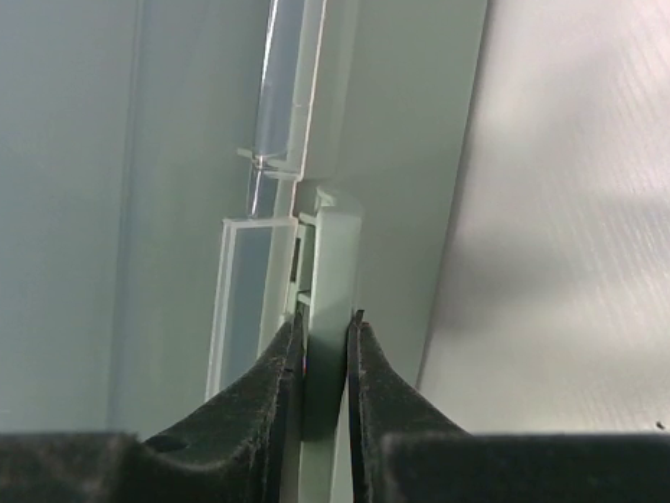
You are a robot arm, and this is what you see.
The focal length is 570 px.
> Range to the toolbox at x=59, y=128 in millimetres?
155 millimeters
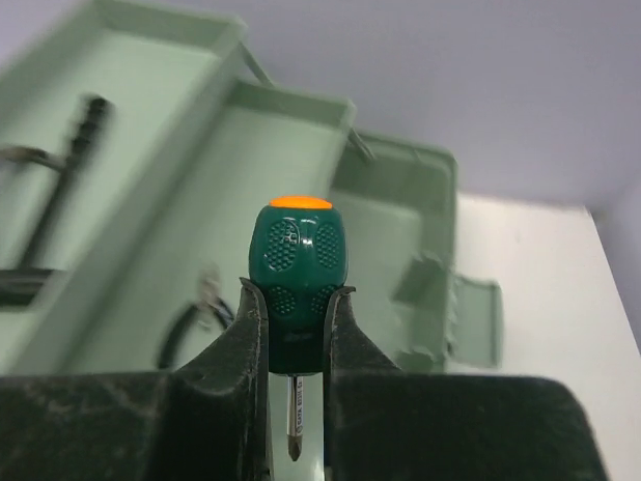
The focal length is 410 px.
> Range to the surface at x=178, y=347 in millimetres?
316 millimeters
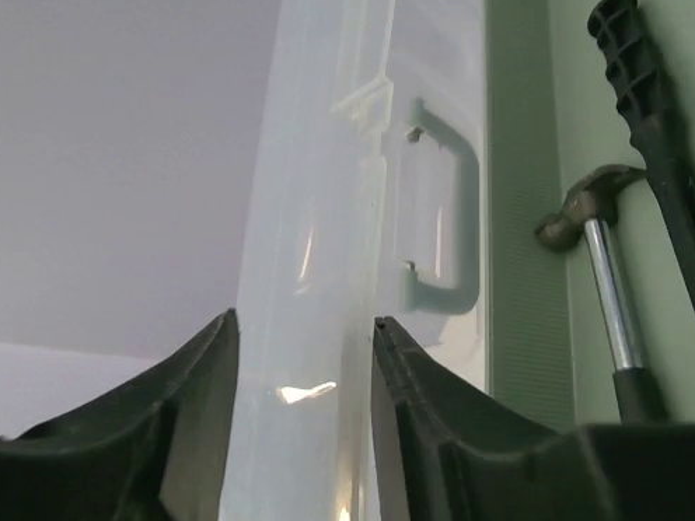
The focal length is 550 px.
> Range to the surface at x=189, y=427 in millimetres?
95 millimeters
